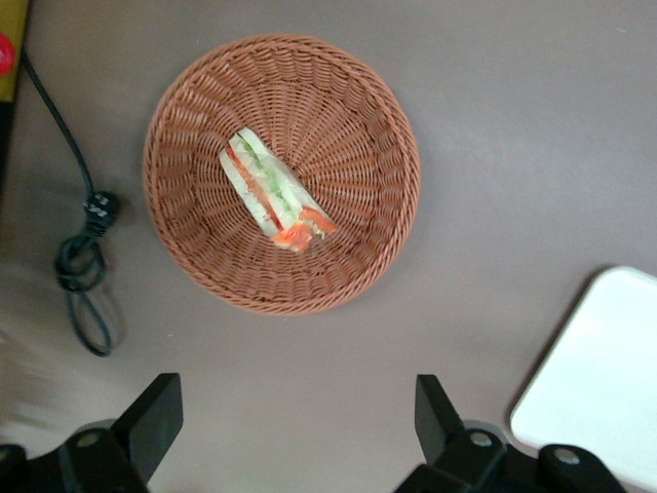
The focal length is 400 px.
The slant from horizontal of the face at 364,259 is 64 degrees.
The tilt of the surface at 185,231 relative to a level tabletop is 58 degrees.
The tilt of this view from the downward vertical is 15 degrees.
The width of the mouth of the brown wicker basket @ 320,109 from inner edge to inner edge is 273mm.
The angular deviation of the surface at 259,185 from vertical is 45 degrees.
